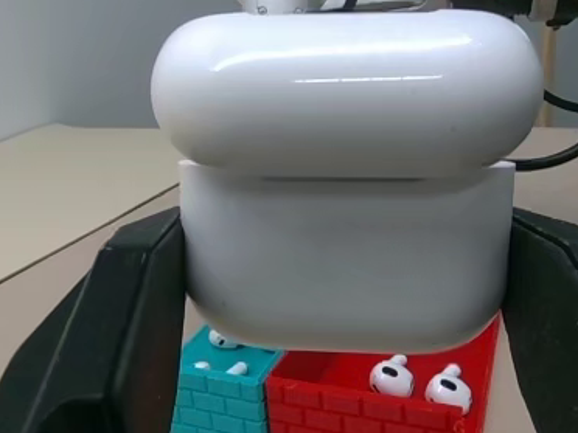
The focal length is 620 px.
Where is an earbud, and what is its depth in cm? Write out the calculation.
Location: (392, 379)
Endpoints: (370, 376), (412, 376)
Span in pixels = 412 − 370 = 42 px
True span ≈ 1.7 cm
Depth = focal length × true span / span in pixels = 620 × 1.7 / 42 = 25.1 cm
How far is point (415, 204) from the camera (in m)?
0.086
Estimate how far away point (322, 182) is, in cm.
8.7
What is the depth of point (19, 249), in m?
0.452
